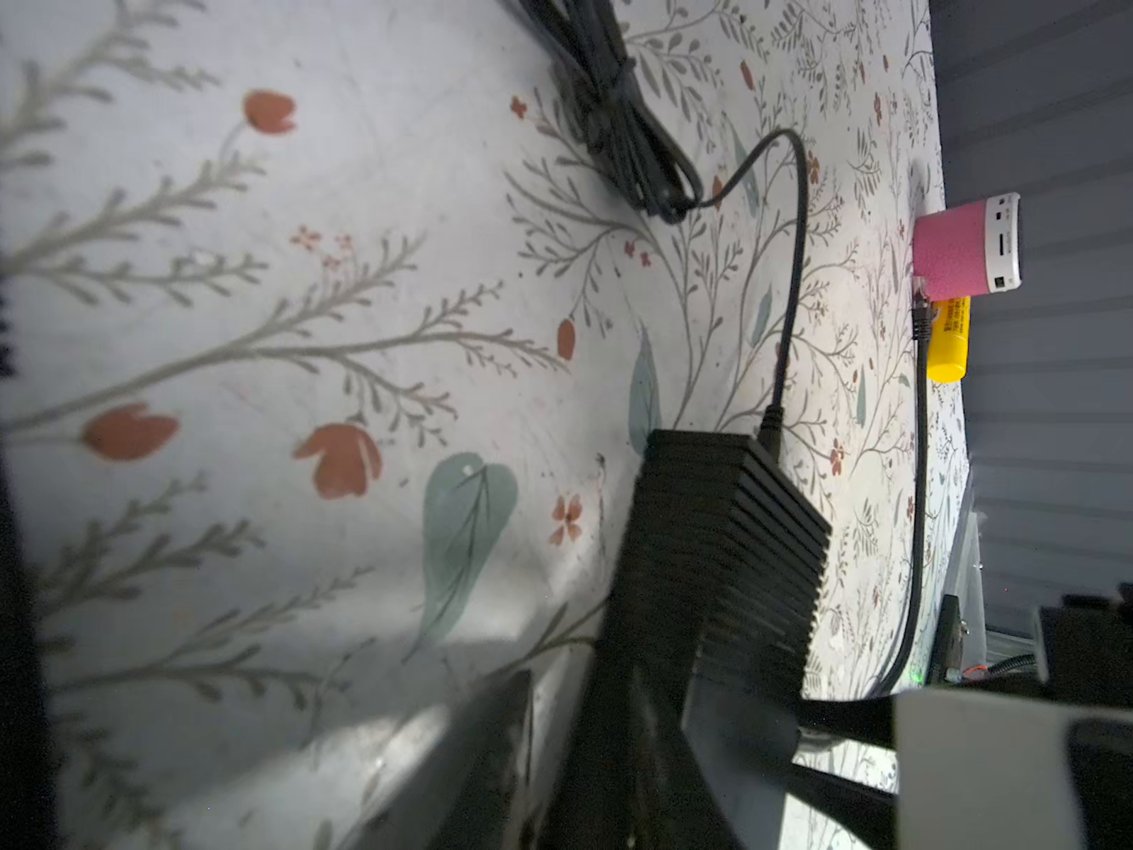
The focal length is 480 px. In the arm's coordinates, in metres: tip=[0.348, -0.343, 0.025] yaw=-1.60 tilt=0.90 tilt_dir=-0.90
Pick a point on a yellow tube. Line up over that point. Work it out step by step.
Yellow tube: at (949, 338)
Going straight down, the gripper lands at: (540, 683)
Error right in the picture ≈ 0.396 m
Error up in the picture ≈ 0.130 m
Picture right, in the arm's axes = (cos(yaw), sin(yaw)) = (cos(-1.60), sin(-1.60)) = (-0.029, -1.000)
Picture up, in the arm's axes = (-sin(yaw), cos(yaw)) = (1.000, -0.029)
Move = error right * picture right + error up * picture up = 0.396 * (-0.029, -1.000) + 0.130 * (1.000, -0.029) = (0.119, -0.400) m
New position = tip + move = (0.348, -0.343) + (0.119, -0.400) = (0.467, -0.743) m
Length of the move = sqrt(0.119^2 + (-0.400)^2) = 0.417 m
Lined up to begin with (within 0.02 m)? 0.417 >= 0.02, so no
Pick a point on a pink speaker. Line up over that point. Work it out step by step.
Pink speaker: at (960, 249)
Going straight down, the gripper lands at: (540, 683)
Error right in the picture ≈ 0.352 m
Error up in the picture ≈ 0.179 m
Picture right, in the arm's axes = (cos(yaw), sin(yaw)) = (cos(-1.60), sin(-1.60)) = (-0.029, -1.000)
Picture up, in the arm's axes = (-sin(yaw), cos(yaw)) = (1.000, -0.029)
Move = error right * picture right + error up * picture up = 0.352 * (-0.029, -1.000) + 0.179 * (1.000, -0.029) = (0.169, -0.357) m
New position = tip + move = (0.348, -0.343) + (0.169, -0.357) = (0.517, -0.700) m
Length of the move = sqrt(0.169^2 + (-0.357)^2) = 0.395 m
Lined up to begin with (within 0.02 m)? 0.395 >= 0.02, so no
